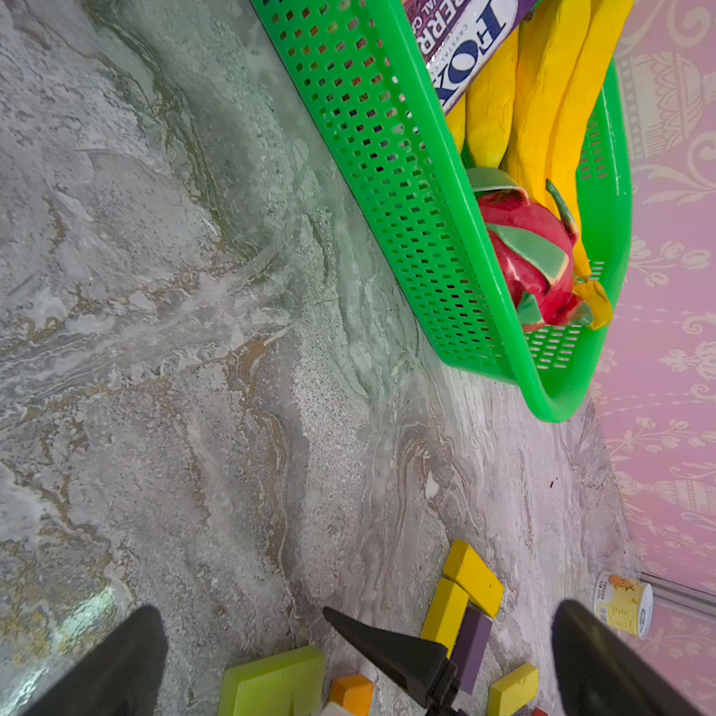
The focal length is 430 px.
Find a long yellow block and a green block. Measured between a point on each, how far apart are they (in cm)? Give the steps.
Long yellow block: pixel (464, 568), depth ≈ 36.7 cm
Green block: pixel (272, 688), depth ≈ 23.1 cm
Difference across the image ≈ 13.6 cm
Depth difference = 36.7 - 23.1 = 13.6 cm
Straight-line distance = √(difference across the image² + depth difference²) = √(13.6² + 13.6²) = 19.2 cm
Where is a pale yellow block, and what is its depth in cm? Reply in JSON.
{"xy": [516, 688], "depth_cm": 44.8}
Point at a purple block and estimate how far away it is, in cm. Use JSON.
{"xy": [477, 627], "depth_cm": 38.7}
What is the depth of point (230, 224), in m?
0.223
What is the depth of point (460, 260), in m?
0.244
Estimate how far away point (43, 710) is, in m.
0.066
